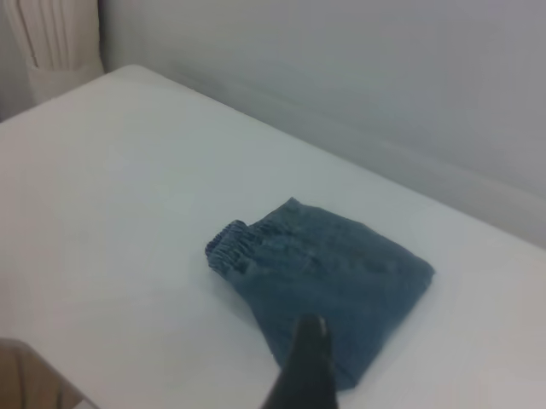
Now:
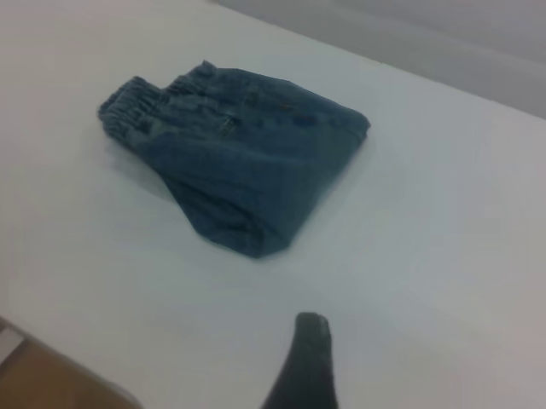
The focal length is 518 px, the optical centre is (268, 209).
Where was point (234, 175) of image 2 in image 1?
[312, 315]
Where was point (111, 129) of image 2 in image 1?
[214, 267]
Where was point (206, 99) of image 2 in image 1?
[292, 239]
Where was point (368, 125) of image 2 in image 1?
[433, 272]
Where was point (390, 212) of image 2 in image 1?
[449, 359]
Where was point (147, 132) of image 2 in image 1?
[243, 272]
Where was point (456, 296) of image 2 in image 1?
out of view
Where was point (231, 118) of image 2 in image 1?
[312, 259]
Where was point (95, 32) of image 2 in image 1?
[203, 167]
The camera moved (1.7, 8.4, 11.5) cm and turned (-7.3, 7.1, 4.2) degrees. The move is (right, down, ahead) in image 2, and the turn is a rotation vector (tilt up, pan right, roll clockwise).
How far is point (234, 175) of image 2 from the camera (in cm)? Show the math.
Match in image 1: (312, 315)
Lens distortion: small
Without the rotation = (312, 315) rotated by (7.3, -7.1, -4.2) degrees = (253, 246)
Parallax in y = 246 - 175 = 71 px
Pixels from centre = 246 - 209 = 37 px
Depth = (focal length * move down - pixels from centre * move ahead) / parallax = (518 * 8.4 - 37 * 11.5) / 71 = (4351.2 - 425.5) / 71 = 3925.7 / 71 = 55.3 cm
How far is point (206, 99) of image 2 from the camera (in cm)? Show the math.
Match in image 1: (292, 239)
Lens distortion: small
Without the rotation = (292, 239) rotated by (7.3, -7.1, -4.2) degrees = (227, 173)
Parallax in y = 173 - 99 = 74 px
Pixels from centre = 173 - 209 = -36 px
Depth = (focal length * move down - pixels from centre * move ahead) / parallax = (518 * 8.4 - (-36) * 11.5) / 74 = (4351.2 - (-414)) / 74 = 4765.2 / 74 = 64.4 cm
